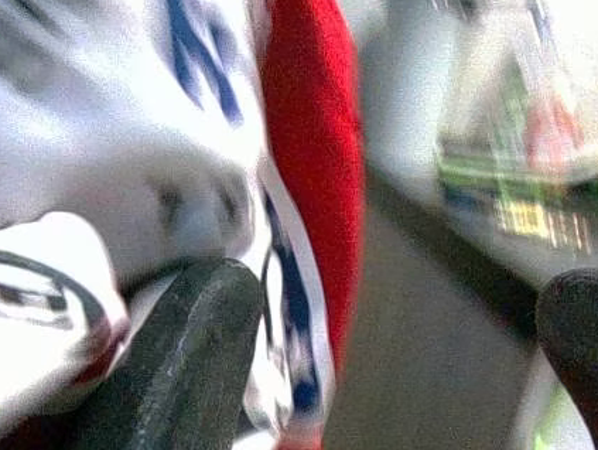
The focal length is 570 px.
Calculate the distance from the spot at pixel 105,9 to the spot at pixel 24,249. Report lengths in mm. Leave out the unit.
33
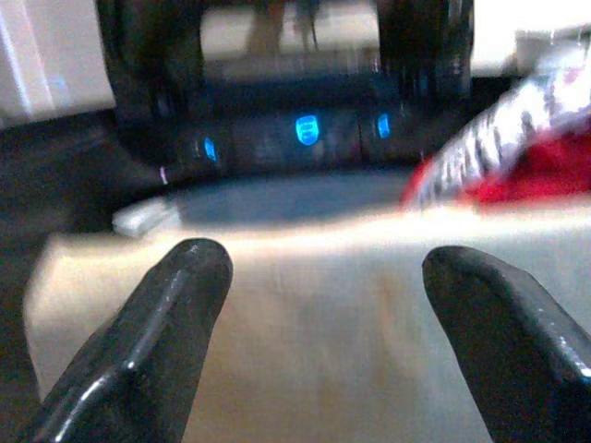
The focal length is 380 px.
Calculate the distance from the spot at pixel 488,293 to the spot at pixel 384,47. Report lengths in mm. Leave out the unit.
555
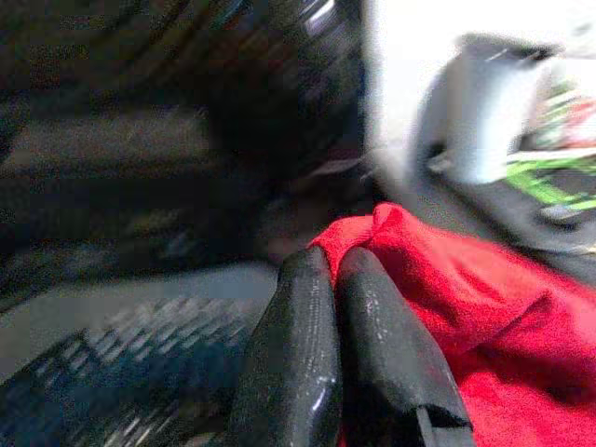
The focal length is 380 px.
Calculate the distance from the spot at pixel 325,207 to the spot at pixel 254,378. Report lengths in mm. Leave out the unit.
371
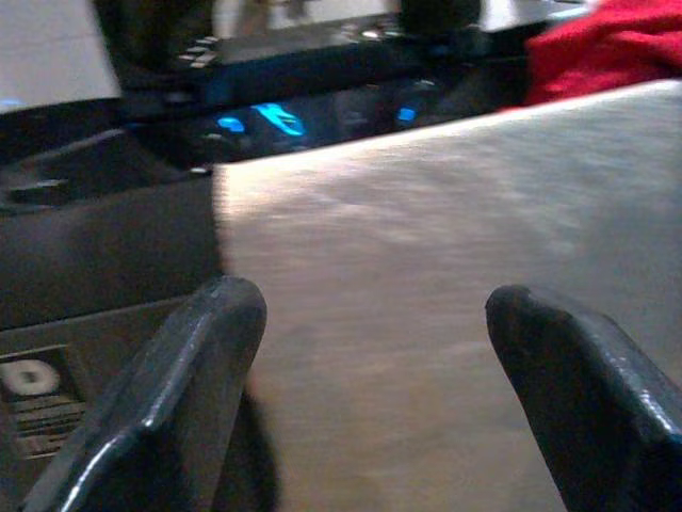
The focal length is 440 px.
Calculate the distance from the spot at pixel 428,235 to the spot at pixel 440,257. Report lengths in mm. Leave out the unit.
15
